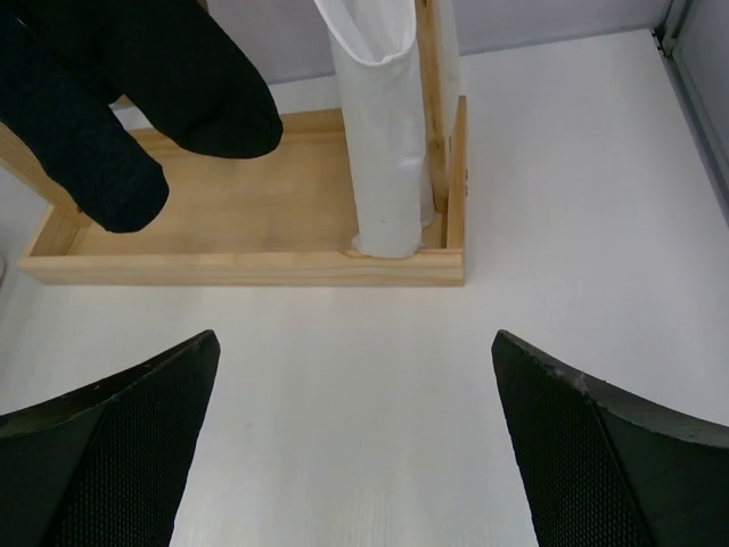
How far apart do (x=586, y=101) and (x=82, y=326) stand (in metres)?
0.705

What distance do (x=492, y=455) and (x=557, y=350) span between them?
4.60 inches

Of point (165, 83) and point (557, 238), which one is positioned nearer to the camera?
point (165, 83)

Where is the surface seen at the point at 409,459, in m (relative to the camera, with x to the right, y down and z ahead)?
(0.041, 0.166, 0.405)

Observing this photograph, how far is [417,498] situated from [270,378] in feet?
0.621

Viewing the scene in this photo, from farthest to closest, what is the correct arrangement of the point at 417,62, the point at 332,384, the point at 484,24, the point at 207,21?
the point at 484,24
the point at 332,384
the point at 207,21
the point at 417,62

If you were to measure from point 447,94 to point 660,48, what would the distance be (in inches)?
16.73

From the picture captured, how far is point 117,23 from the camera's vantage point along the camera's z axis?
282mm

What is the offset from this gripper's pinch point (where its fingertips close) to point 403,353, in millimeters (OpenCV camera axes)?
(44, 58, 306)

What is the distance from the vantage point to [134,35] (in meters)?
0.286

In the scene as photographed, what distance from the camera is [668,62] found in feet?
1.939

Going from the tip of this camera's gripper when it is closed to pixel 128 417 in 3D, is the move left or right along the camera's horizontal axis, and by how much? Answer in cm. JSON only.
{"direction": "left", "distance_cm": 4.5}

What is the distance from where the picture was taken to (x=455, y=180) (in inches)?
19.02

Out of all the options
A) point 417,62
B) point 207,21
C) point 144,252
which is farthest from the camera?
point 144,252

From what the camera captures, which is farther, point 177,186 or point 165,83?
point 177,186

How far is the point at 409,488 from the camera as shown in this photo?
39.3 cm

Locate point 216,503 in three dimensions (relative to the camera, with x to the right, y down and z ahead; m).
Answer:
(-0.141, 0.216, 0.423)

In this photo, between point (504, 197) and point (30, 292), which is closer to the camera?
point (504, 197)

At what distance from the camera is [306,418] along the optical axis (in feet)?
1.455

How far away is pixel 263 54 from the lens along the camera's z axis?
28.08 inches

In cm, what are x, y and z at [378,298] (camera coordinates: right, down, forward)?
(1.6, 2.3, 49.2)

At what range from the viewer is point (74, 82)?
296 millimetres

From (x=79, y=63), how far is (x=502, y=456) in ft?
1.477

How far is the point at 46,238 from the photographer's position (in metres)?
0.600

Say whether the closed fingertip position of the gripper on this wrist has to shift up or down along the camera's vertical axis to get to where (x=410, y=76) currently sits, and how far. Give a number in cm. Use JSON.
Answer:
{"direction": "up", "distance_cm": 12.4}

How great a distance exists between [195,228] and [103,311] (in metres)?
0.157

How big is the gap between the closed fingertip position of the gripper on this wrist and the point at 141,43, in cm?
26.4
